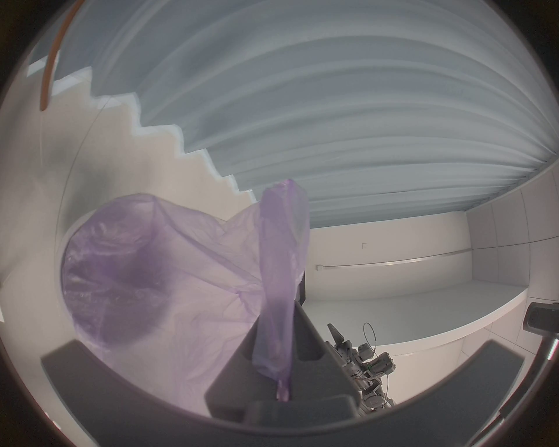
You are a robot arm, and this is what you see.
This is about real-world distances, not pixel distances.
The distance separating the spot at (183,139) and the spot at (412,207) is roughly 2.02 m.
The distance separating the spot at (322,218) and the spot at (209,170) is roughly 1.34 m.
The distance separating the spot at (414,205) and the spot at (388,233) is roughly 0.65 m.
